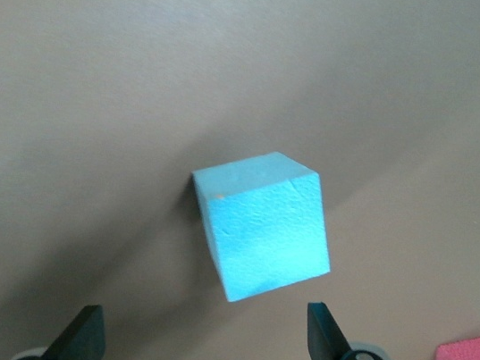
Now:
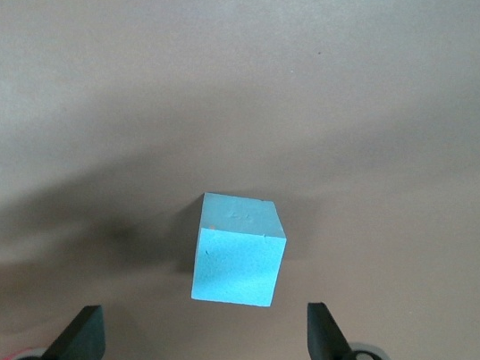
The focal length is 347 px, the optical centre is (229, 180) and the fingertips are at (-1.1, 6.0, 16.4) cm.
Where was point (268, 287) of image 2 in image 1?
[319, 246]
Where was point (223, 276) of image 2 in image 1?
[258, 255]
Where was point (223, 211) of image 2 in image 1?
[224, 178]
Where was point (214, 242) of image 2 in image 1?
[230, 214]
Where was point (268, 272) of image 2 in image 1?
[312, 227]
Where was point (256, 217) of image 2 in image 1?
[267, 169]
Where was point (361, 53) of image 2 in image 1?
out of view
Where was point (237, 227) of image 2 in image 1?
[250, 186]
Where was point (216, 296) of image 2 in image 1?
[260, 285]
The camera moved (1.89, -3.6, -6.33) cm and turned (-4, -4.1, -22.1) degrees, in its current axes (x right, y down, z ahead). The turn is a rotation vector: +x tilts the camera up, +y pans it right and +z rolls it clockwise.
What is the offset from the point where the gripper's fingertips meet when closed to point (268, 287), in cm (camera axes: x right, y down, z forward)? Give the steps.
Same point in image 1: (319, 246)
Lens distortion: small
Corrected for the turn = (319, 246) rotated by (4, 4.1, 22.1) degrees = (317, 256)
Shift in x = 317 − 268 = 49 px
Pixels from centre = 317 − 229 = 88 px
Depth = (focal length × move right − pixels from centre × move ahead) ÷ shift = (347 × 1.89 − 88 × (-6.33)) ÷ 49 = (655.83 − (-557.04)) ÷ 49 = 1212.87 ÷ 49 = 24.8 cm
Right of the camera = (x − centre x) × depth ÷ focal length = (268 − 229) × 24.8 ÷ 347 = 2.8 cm
Down from the camera = (y − centre y) × depth ÷ focal length = (287 − 180) × 24.8 ÷ 347 = 7.6 cm
From the fingertips = (right, down, depth) − fingertips = (2.8, 7.6, 24.8) − (-1.1, 6.0, 16.4) = (3.9, 1.6, 8.4) cm
Between the fingers? no
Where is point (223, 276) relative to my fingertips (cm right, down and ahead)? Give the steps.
Same point in image 1: (258, 255)
Lens distortion: small
Corrected for the turn = (258, 255) rotated by (4, 4.1, 22.1) degrees = (256, 241)
Shift in y = 241 − 276 = -35 px
Pixels from centre = 241 − 180 = 61 px
Depth = (focal length × move down − pixels from centre × move ahead) ÷ shift = (347 × (-3.6) − 61 × (-6.33)) ÷ (-35) = (-1249.2 − (-386.13)) ÷ (-35) = -863.07 ÷ (-35) = 24.7 cm
Right of the camera = (x − centre x) × depth ÷ focal length = (223 − 229) × 24.7 ÷ 347 = -0.4 cm
Down from the camera = (y − centre y) × depth ÷ focal length = (276 − 180) × 24.7 ÷ 347 = 6.8 cm
From the fingertips = (right, down, depth) − fingertips = (-0.4, 6.8, 24.7) − (-1.1, 6.0, 16.4) = (0.7, 0.8, 8.3) cm
Between the fingers? no
